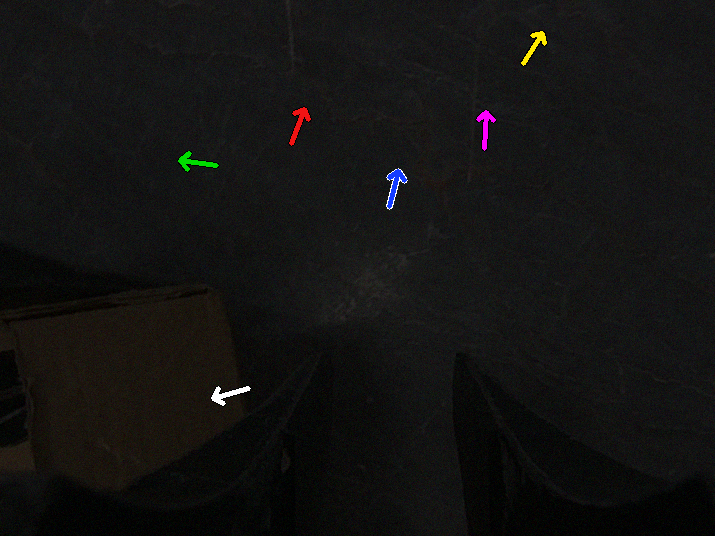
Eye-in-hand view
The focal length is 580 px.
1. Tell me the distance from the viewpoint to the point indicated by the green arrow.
26 centimetres
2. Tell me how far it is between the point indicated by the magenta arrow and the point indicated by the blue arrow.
4 centimetres
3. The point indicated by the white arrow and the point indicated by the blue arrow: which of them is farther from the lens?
The point indicated by the blue arrow
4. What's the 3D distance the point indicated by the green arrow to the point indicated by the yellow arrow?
16 centimetres
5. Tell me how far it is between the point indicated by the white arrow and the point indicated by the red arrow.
14 centimetres
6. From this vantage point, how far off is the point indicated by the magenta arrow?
23 centimetres
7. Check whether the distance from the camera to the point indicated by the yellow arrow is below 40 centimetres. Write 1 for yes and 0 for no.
1
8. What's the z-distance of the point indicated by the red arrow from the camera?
25 centimetres
